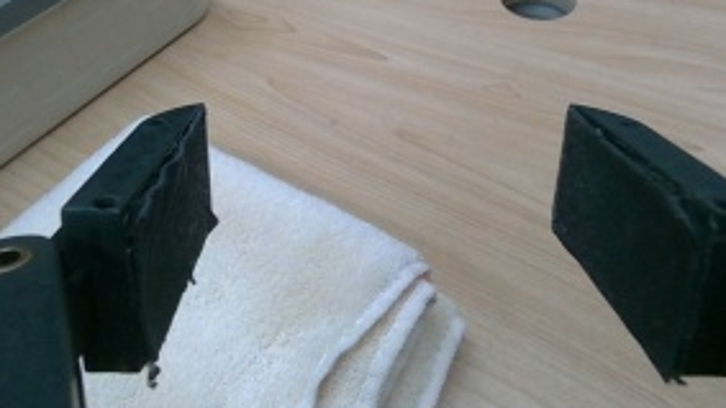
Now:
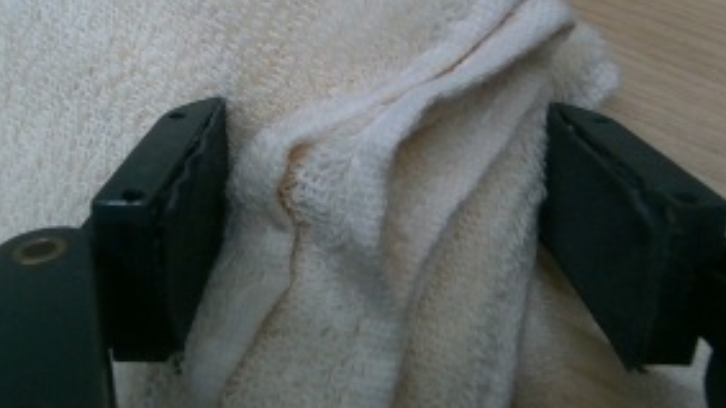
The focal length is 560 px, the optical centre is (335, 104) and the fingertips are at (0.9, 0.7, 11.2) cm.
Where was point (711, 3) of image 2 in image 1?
[514, 286]
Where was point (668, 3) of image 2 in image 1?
[492, 284]
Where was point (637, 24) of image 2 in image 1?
[476, 294]
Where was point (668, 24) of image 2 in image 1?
[491, 296]
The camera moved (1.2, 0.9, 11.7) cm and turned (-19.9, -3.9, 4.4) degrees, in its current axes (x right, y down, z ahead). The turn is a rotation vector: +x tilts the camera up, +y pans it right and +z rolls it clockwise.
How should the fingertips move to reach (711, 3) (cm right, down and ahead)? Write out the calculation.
Match in image 1: (514, 286)
Lens distortion: small
With the camera's turn undone = (514, 286) rotated by (19.9, 3.9, -4.4) degrees = (554, 72)
Shift in x = 554 - 711 = -157 px
Pixels from centre = 554 - 335 = 219 px
Depth = (focal length * move right - pixels from centre * move ahead) / shift = (560 * 1.2 - 219 * 11.7) / (-157) = (672 - 2562.3) / (-157) = -1890.3 / (-157) = 12.0 cm
Right of the camera = (x - centre x) * depth / focal length = (711 - 335) * 12.0 / 560 = 8.1 cm
Down from the camera = (y - centre y) * depth / focal length = (3 - 104) * 12.0 / 560 = -2.2 cm
Offset = (right, down, depth) - fingertips = (8.1, -2.2, 12.0) - (0.9, 0.7, 11.2) = (7.2, -2.9, 0.8) cm
Would the fingertips close on that exact spot? no
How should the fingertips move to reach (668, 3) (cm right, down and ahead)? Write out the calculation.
Match in image 1: (492, 284)
Lens distortion: small
With the camera's turn undone = (492, 284) rotated by (19.9, 3.9, -4.4) degrees = (532, 72)
Shift in x = 532 - 668 = -136 px
Pixels from centre = 532 - 335 = 197 px
Depth = (focal length * move right - pixels from centre * move ahead) / shift = (560 * 1.2 - 197 * 11.7) / (-136) = (672 - 2304.9) / (-136) = -1632.9 / (-136) = 12.0 cm
Right of the camera = (x - centre x) * depth / focal length = (668 - 335) * 12.0 / 560 = 7.1 cm
Down from the camera = (y - centre y) * depth / focal length = (3 - 104) * 12.0 / 560 = -2.2 cm
Offset = (right, down, depth) - fingertips = (7.1, -2.2, 12.0) - (0.9, 0.7, 11.2) = (6.2, -2.9, 0.8) cm
Would the fingertips close on that exact spot? no
